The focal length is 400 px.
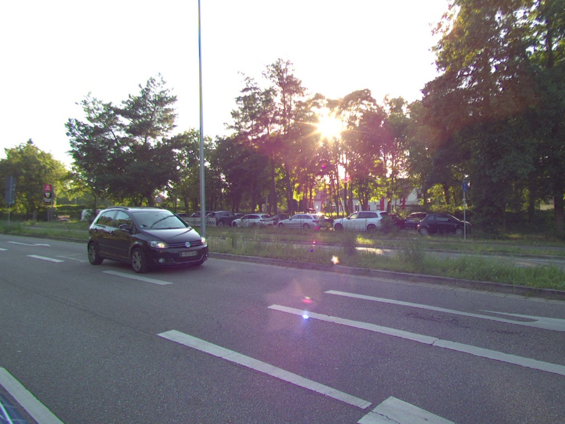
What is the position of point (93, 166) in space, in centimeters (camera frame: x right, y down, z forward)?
(-1781, -416, 3907)

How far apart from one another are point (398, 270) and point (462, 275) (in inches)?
53.4

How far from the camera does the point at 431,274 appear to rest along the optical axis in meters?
7.85

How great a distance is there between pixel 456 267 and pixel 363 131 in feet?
120

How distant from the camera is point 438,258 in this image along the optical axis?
29.3 feet

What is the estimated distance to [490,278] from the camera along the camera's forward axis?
23.3 feet

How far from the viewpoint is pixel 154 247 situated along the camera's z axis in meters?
9.80

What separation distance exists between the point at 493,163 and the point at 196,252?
715 inches

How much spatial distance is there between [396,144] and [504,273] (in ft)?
131

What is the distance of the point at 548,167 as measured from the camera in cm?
1977

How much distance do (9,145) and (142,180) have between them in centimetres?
4043

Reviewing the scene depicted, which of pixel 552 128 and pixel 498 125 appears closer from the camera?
pixel 498 125

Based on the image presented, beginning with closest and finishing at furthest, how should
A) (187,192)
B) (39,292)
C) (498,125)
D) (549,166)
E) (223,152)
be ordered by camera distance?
(39,292), (498,125), (549,166), (223,152), (187,192)

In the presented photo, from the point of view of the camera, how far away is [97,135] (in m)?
39.0

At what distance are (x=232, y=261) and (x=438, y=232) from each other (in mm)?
17585

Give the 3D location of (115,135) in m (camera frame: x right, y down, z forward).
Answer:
(-17.66, -7.97, 43.61)

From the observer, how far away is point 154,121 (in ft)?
127

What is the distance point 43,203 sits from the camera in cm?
6943

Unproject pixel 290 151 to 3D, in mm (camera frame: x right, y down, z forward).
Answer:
(1058, -6919, 46714)

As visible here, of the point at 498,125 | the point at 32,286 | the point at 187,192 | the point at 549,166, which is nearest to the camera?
the point at 32,286

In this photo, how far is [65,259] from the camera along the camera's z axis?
43.9ft

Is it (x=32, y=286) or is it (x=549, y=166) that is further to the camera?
(x=549, y=166)

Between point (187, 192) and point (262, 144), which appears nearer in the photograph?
point (262, 144)
